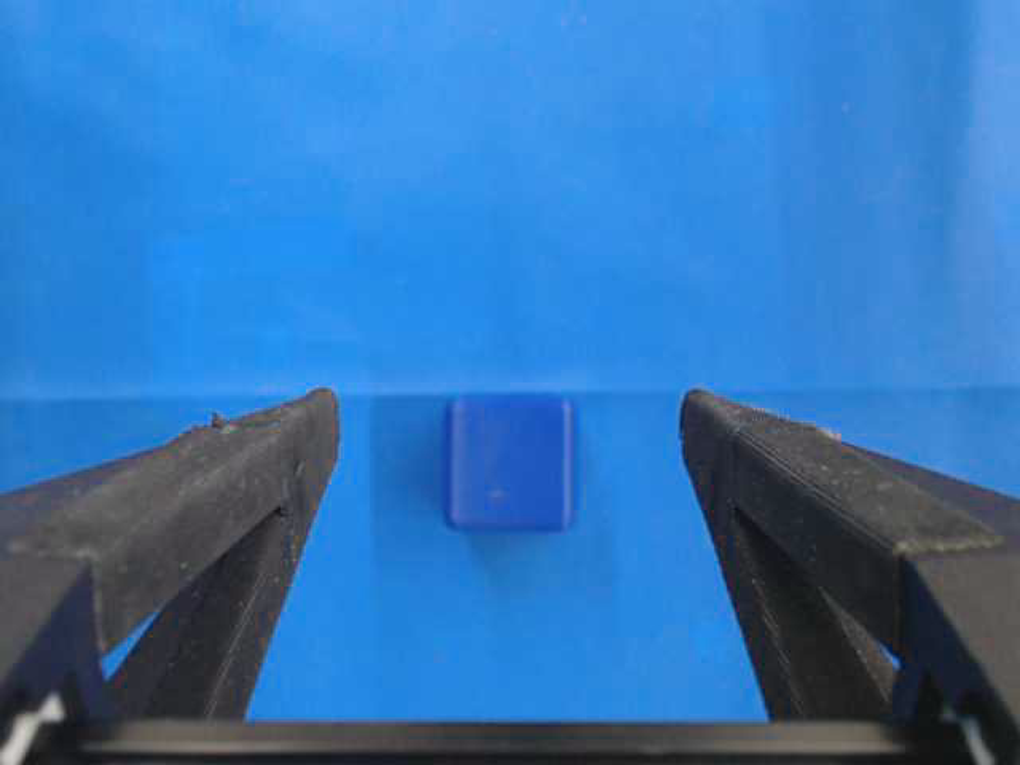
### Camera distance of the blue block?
30.9 centimetres from the camera.

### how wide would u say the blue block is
About 4.1 centimetres.

